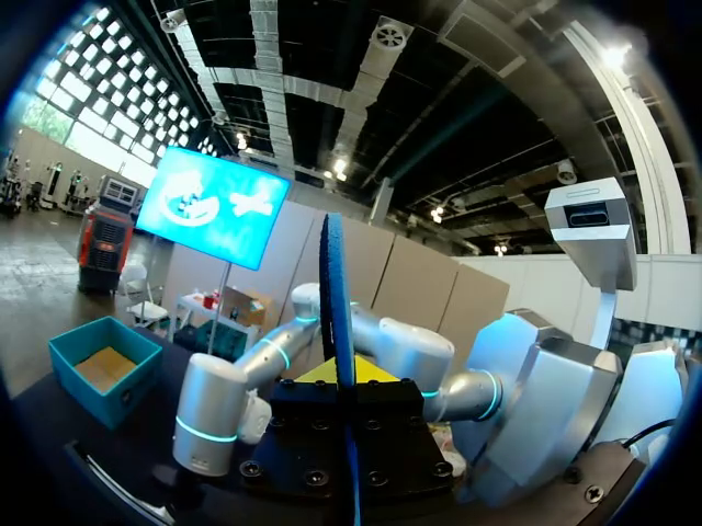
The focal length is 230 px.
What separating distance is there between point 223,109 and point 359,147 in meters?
5.087

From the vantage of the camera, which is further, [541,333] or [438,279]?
[438,279]

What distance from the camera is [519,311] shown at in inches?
17.08

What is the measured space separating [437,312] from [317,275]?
1.298 meters

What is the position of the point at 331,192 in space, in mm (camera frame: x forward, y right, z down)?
(8706, -683, -2965)

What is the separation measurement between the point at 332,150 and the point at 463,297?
671.1 centimetres

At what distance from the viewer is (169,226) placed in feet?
4.008

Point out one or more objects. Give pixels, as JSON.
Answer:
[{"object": "insole", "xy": [335, 297]}]

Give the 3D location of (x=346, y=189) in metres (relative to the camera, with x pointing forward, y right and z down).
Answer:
(8.640, -0.126, -3.074)

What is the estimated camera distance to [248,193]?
138.9 cm

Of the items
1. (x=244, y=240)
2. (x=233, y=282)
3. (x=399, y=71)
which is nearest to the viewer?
(x=244, y=240)

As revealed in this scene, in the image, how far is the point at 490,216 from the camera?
708.1cm

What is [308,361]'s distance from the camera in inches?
85.87

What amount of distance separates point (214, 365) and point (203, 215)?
1401mm

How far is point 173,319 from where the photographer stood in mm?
1588

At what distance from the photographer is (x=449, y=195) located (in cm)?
730.4

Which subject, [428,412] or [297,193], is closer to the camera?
[428,412]

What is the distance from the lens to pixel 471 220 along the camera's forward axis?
301.63 inches
